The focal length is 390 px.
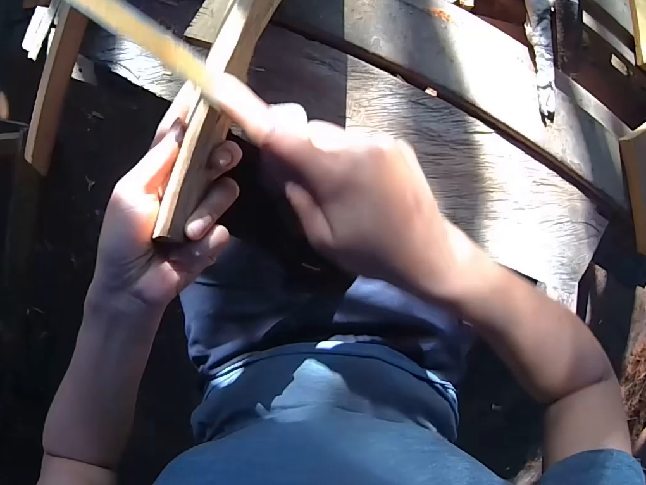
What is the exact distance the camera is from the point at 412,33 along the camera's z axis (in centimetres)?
32.1

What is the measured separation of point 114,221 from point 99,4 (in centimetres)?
13.6

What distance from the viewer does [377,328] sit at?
41.4 centimetres

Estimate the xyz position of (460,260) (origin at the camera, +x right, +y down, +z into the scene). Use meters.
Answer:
(0.086, 0.013, 0.232)

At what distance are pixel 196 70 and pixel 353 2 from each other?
0.198 m

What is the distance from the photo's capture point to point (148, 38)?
7.33 inches

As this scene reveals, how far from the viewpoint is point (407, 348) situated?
1.323ft

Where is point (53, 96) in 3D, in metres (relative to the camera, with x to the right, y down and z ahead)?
(-0.286, -0.156, 0.323)

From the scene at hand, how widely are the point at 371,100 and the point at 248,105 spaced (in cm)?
17.7

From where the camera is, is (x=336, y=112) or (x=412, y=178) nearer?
(x=412, y=178)

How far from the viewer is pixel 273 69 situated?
342mm

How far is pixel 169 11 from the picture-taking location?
327 mm

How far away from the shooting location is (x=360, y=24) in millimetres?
321

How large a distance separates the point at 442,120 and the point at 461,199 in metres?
0.078

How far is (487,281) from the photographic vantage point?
234 millimetres

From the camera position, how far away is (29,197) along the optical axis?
996 millimetres

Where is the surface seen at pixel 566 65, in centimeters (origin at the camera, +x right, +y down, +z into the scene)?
(28.2, -17.7, 33.6)

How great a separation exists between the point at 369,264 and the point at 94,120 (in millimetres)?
1154

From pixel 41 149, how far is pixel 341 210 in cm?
35.5

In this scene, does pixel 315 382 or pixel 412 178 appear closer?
pixel 412 178
